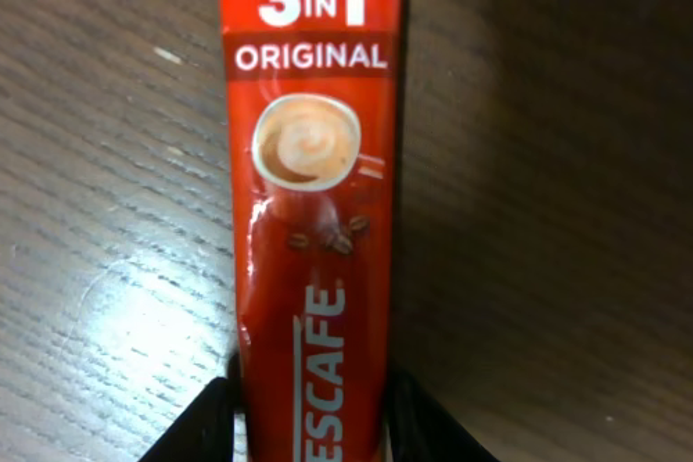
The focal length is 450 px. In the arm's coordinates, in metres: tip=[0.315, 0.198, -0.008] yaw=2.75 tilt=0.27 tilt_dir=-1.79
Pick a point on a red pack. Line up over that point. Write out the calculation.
Red pack: pixel (311, 56)
Where the gripper would land: (298, 413)
Gap right in the image: about 0.002 m
Gap up in the image: about 0.069 m
Image right, in the arm's axes = (cos(yaw), sin(yaw)) = (cos(2.75), sin(2.75)) = (-0.924, 0.382)
Image up, in the arm's axes = (-sin(yaw), cos(yaw)) = (-0.382, -0.924)
Move = gap right * image right + gap up * image up = 0.002 * (-0.924, 0.382) + 0.069 * (-0.382, -0.924) = (-0.028, -0.063) m
New position = tip + move = (0.315, 0.198) + (-0.028, -0.063) = (0.287, 0.135) m
Length of the move = sqrt((-0.028)^2 + (-0.063)^2) = 0.069 m
Lined up to begin with (within 0.02 m)? 0.069 >= 0.02, so no
